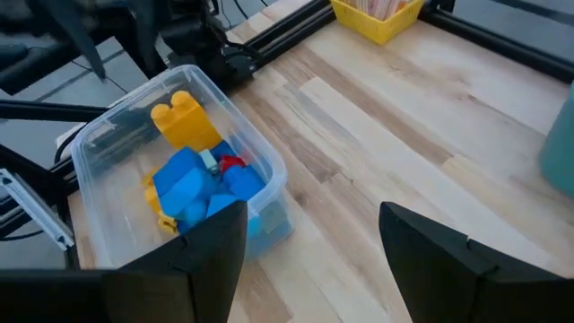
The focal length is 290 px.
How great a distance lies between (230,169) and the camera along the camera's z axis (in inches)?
14.04

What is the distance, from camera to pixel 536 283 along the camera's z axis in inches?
1.83

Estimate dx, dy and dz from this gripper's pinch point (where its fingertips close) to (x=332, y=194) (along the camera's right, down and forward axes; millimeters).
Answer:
(53, 24, 298)

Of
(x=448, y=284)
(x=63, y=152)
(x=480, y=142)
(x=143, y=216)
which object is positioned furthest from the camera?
(x=63, y=152)

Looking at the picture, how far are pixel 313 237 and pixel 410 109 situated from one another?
0.814ft

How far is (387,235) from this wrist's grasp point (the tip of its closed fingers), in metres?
0.027

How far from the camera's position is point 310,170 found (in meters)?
0.435

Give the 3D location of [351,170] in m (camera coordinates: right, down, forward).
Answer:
(0.092, 0.009, 0.420)

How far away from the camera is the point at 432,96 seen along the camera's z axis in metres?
0.453

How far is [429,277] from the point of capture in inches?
2.94

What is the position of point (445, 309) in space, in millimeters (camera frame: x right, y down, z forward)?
(38, 35, 69)

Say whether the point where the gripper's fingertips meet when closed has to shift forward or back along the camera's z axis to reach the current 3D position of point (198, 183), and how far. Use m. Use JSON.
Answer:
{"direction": "forward", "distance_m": 0.234}

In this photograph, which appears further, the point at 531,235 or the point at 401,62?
the point at 401,62

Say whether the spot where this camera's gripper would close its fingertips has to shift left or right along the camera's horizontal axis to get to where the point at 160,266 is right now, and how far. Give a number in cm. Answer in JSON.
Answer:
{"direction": "left", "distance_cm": 3.6}

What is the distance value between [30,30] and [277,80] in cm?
36.8

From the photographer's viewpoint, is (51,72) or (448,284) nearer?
(448,284)

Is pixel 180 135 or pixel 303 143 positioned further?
pixel 303 143

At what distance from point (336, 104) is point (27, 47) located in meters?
0.826

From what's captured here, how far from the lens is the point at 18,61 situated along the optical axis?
2.367 feet

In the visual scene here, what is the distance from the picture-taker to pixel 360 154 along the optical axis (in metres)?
0.429

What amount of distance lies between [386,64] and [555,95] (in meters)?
0.243

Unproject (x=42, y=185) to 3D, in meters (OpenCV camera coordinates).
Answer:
(-0.411, 0.037, 0.485)

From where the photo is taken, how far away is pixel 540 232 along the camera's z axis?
322 mm

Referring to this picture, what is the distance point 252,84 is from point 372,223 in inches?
13.93

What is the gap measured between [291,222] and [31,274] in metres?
0.361

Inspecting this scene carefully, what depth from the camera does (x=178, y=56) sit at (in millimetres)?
508

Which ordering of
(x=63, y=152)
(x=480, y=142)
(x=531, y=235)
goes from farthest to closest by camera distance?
(x=63, y=152)
(x=480, y=142)
(x=531, y=235)
